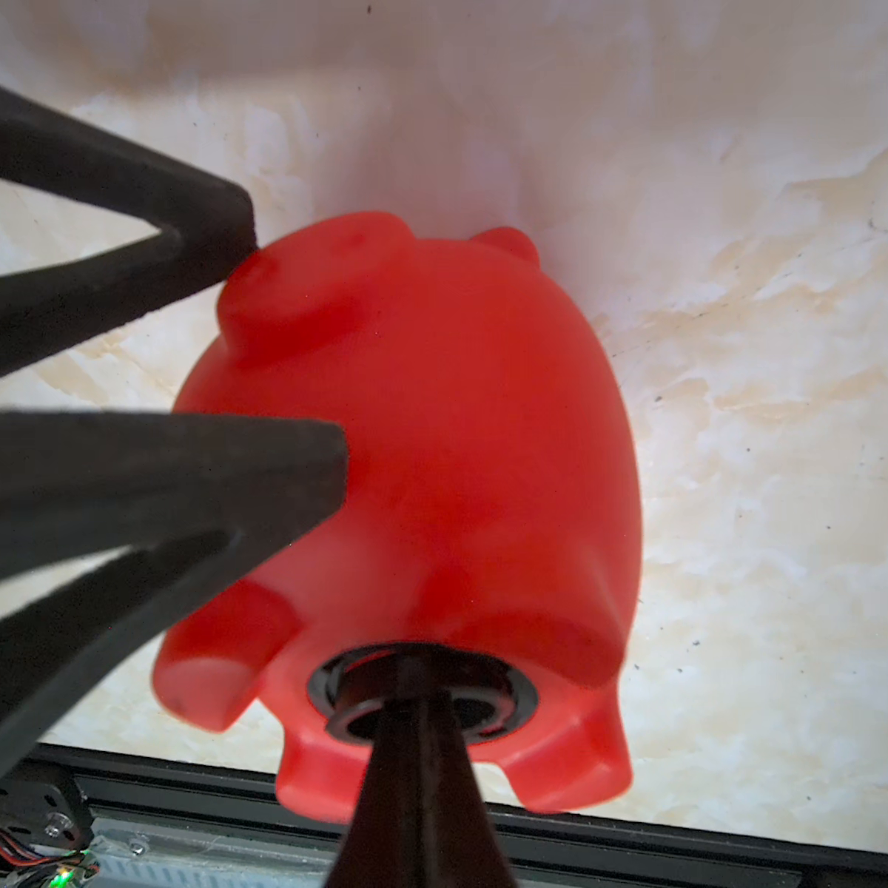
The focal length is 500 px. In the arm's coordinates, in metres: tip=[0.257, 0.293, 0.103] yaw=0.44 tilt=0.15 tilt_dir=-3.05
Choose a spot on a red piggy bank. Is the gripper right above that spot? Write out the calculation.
Red piggy bank: pixel (425, 343)
Where the gripper would land: (458, 465)
Gap right in the image ≈ -0.001 m
Gap up in the image ≈ 0.063 m
Image right, in the arm's axes = (cos(yaw), sin(yaw)) = (cos(0.44), sin(0.44)) = (0.905, 0.426)
Image up, in the arm's axes = (-sin(yaw), cos(yaw)) = (-0.426, 0.905)
Move = gap right · image right + gap up · image up = -0.001 · (0.905, 0.426) + 0.063 · (-0.426, 0.905) = (-0.028, 0.057) m
Target = tip + move = (0.257, 0.293) + (-0.028, 0.057) = (0.229, 0.350) m
Length of the move = √((-0.028)² + 0.057²) = 0.064 m
Lined up (within 0.02 m)? 0.064 ≥ 0.02, so no
